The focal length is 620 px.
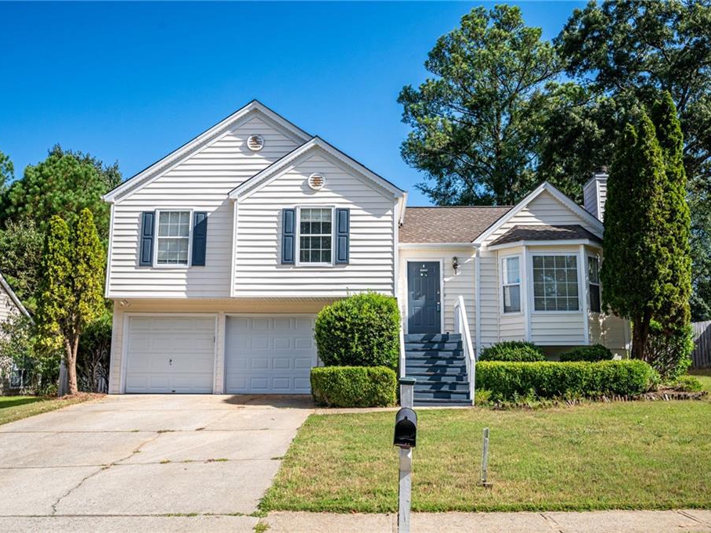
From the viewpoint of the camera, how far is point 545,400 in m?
12.5

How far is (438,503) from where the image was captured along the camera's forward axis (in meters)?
6.39

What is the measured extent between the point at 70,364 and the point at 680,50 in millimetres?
25131

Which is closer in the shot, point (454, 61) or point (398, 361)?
point (398, 361)

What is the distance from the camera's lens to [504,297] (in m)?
16.3

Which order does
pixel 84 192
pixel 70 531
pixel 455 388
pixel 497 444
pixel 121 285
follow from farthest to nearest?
pixel 84 192 → pixel 121 285 → pixel 455 388 → pixel 497 444 → pixel 70 531

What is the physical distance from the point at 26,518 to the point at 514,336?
39.7 ft

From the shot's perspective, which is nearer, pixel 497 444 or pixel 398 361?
pixel 497 444

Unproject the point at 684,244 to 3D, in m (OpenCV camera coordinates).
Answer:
(7.45, -0.50, 13.90)

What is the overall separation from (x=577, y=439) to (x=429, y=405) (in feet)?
13.5

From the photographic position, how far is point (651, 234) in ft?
45.1

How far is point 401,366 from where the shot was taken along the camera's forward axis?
1337 cm

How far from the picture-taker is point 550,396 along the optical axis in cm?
1272

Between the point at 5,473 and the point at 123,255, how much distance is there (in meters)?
8.55

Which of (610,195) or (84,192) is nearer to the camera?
(610,195)

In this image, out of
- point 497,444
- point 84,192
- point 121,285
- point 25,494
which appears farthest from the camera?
point 84,192

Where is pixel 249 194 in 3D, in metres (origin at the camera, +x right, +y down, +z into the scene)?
(-2.72, -1.85, 15.95)

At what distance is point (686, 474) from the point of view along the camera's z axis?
7.24m

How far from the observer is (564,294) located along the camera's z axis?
1574 cm

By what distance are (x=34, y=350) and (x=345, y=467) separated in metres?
10.2

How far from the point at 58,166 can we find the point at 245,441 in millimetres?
21603

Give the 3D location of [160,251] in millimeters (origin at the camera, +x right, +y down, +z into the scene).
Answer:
(-5104, -389, 16283)

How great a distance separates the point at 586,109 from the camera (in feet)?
82.9
